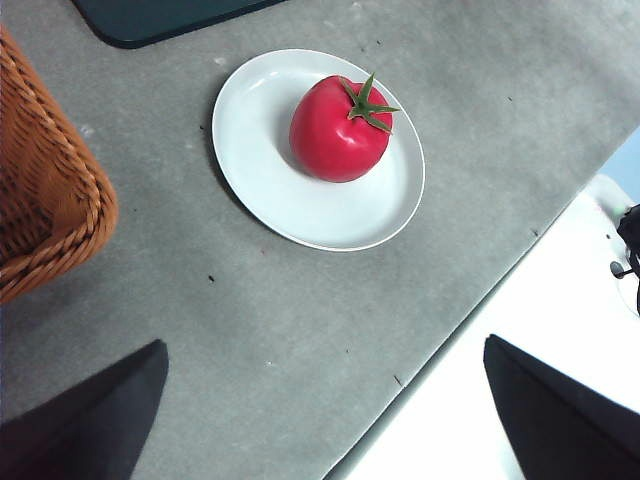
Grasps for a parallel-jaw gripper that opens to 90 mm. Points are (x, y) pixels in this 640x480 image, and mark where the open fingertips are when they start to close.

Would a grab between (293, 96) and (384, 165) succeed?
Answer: Yes

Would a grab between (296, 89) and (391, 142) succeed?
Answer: Yes

